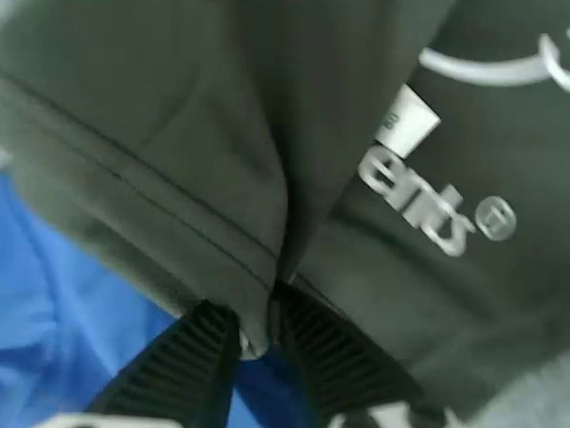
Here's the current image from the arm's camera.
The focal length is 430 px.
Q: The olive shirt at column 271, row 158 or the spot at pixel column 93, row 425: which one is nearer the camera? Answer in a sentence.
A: The nearer to the camera, of the olive shirt at column 271, row 158 and the spot at pixel column 93, row 425, is the spot at pixel column 93, row 425.
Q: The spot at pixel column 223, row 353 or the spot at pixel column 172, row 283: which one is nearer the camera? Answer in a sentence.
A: The nearer to the camera, of the spot at pixel column 223, row 353 and the spot at pixel column 172, row 283, is the spot at pixel column 223, row 353.
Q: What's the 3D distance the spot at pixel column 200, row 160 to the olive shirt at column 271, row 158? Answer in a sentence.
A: Measured in 3D, the distance from the spot at pixel column 200, row 160 to the olive shirt at column 271, row 158 is 0.020 m.
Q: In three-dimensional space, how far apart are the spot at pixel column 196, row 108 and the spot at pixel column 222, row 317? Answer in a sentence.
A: The real-world distance between the spot at pixel column 196, row 108 and the spot at pixel column 222, row 317 is approximately 0.055 m.
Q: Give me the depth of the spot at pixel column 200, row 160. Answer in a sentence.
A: Relative to the camera, the spot at pixel column 200, row 160 sits at a depth of 0.115 m.
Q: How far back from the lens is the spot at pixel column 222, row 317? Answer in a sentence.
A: The spot at pixel column 222, row 317 appears at a camera distance of 0.111 m.
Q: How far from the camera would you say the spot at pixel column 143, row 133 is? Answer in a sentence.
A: The spot at pixel column 143, row 133 lies at roughly 0.111 m from the camera.
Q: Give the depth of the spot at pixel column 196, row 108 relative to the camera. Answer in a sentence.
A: The spot at pixel column 196, row 108 has a depth from the camera of 0.113 m.
